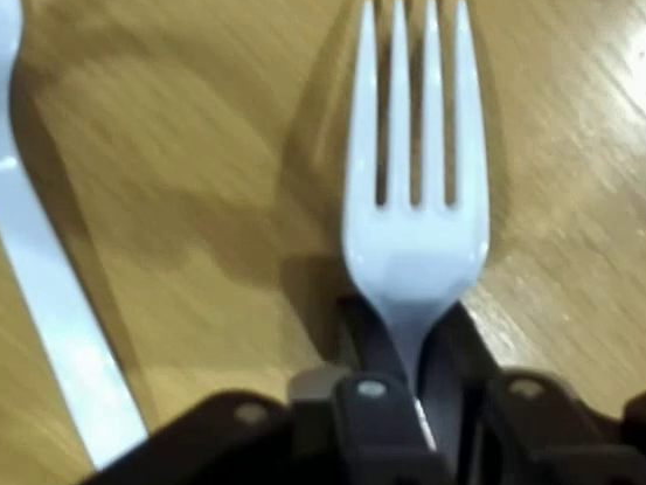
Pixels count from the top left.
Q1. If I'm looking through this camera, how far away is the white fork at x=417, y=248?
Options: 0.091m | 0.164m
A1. 0.164m

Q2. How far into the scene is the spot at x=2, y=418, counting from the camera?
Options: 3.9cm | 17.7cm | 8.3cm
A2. 17.7cm

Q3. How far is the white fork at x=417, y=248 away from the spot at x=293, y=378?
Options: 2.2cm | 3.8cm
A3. 3.8cm

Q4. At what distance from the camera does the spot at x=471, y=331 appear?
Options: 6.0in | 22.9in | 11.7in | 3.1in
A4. 6.0in

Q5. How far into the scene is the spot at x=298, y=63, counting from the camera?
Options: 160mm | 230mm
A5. 160mm

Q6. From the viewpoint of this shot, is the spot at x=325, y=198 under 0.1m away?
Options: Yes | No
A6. No

